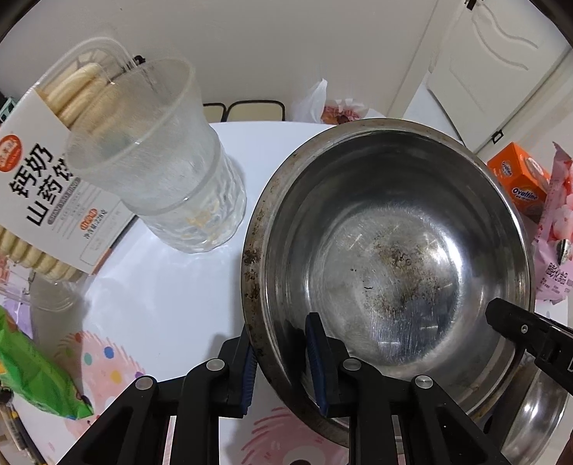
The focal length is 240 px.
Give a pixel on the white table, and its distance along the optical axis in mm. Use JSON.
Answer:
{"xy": [158, 295], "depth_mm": 163}

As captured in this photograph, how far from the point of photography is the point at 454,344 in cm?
12.2

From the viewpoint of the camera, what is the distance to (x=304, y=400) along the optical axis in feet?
0.263

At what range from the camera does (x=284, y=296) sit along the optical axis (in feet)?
0.372

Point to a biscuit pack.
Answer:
(31, 179)

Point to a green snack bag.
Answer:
(20, 358)

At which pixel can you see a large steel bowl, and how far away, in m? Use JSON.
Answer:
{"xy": [390, 265], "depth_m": 0.148}

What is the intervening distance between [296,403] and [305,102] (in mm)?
782

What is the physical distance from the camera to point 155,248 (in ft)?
0.575

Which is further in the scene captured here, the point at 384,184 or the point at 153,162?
the point at 384,184

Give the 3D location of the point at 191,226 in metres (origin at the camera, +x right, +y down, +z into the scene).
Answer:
(-0.059, -0.004, 0.140)

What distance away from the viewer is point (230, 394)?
0.062 metres

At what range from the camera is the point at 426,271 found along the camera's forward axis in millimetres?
146

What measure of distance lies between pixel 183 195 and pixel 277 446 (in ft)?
0.608

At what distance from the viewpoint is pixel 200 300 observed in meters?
0.163

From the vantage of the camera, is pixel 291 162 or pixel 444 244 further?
pixel 444 244

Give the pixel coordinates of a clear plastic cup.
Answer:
(158, 168)

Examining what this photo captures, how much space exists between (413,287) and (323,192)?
8.9cm

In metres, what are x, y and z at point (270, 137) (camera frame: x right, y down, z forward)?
(-0.015, -0.089, 0.210)

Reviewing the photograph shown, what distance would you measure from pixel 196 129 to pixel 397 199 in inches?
5.27

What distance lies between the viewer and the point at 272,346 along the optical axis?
88 mm

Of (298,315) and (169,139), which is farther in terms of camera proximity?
(298,315)
